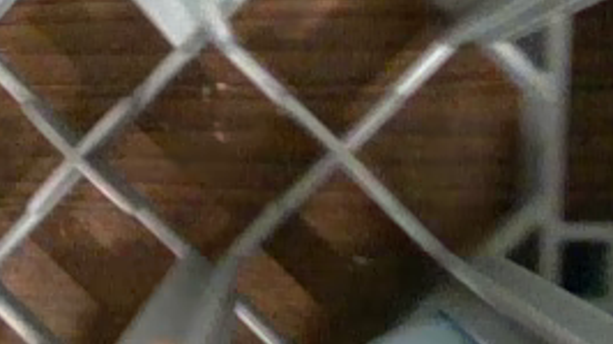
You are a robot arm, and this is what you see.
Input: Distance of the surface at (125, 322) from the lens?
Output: 0.17 m.
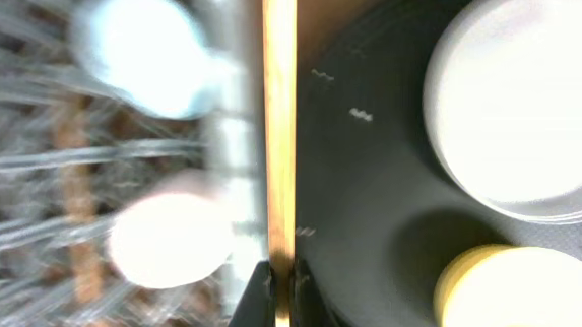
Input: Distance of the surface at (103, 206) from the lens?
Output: 0.29 m.
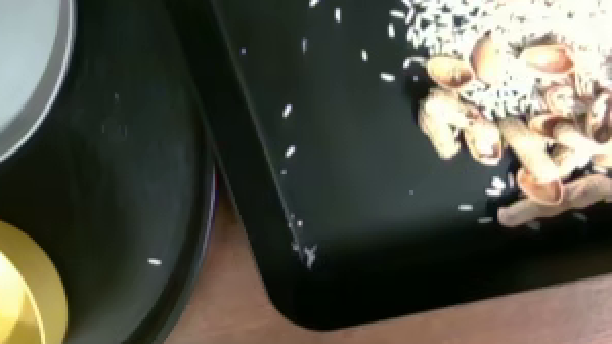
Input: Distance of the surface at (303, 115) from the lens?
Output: 0.32 m.
